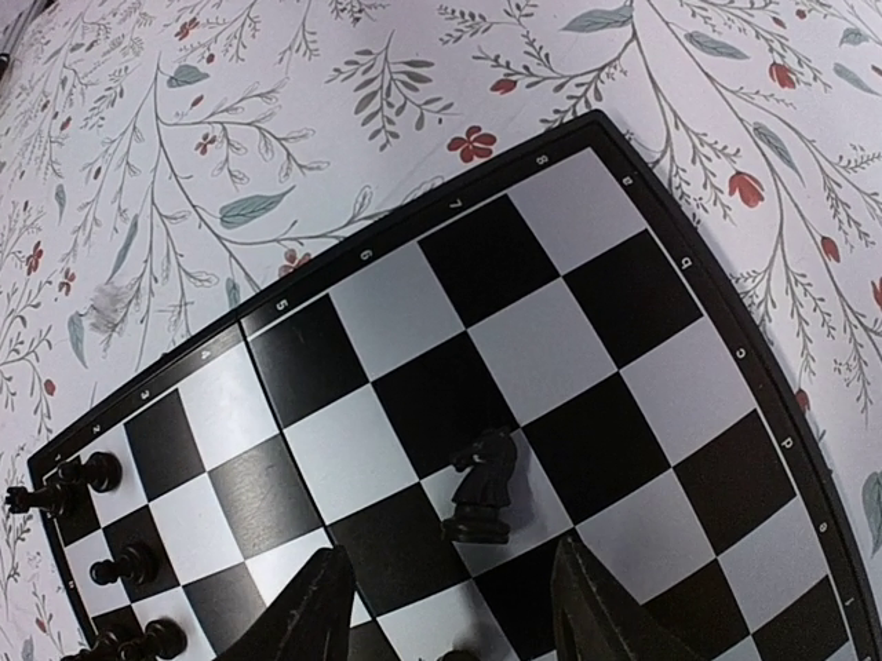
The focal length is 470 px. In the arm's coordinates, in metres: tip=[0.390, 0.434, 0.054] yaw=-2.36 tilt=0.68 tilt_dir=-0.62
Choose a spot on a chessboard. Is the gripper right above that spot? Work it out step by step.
Chessboard: at (543, 299)
Spot straight below the gripper: (458, 550)
Gap right in the picture ≈ 0.024 m
Gap up in the picture ≈ 0.067 m
Picture right, in the arm's axes = (cos(yaw), sin(yaw)) = (cos(-2.36), sin(-2.36)) = (-0.710, -0.704)
Picture up, in the arm's axes = (-sin(yaw), cos(yaw)) = (0.704, -0.710)
Move = gap right × picture right + gap up × picture up = 0.024 × (-0.710, -0.704) + 0.067 × (0.704, -0.710) = (0.030, -0.064) m
Goal = tip + move = (0.390, 0.434) + (0.030, -0.064) = (0.420, 0.370) m
Distance to move = √(0.030² + (-0.064)²) = 0.071 m
Lined up (within 0.02 m)? 0.071 ≥ 0.02, so no
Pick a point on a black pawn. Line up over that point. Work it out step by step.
Black pawn: at (135, 565)
Spot straight below the gripper: (458, 550)
Gap right in the picture ≈ -0.114 m
Gap up in the picture ≈ -0.020 m
Picture right, in the arm's axes = (cos(yaw), sin(yaw)) = (cos(-2.36), sin(-2.36)) = (-0.710, -0.704)
Picture up, in the arm's axes = (-sin(yaw), cos(yaw)) = (0.704, -0.710)
Move = gap right × picture right + gap up × picture up = -0.114 × (-0.710, -0.704) + (-0.020) × (0.704, -0.710) = (0.067, 0.094) m
Goal = tip + move = (0.390, 0.434) + (0.067, 0.094) = (0.457, 0.528) m
Distance to move = √(0.067² + 0.094²) = 0.115 m
Lined up to begin with (within 0.02 m)? 0.115 ≥ 0.02, so no
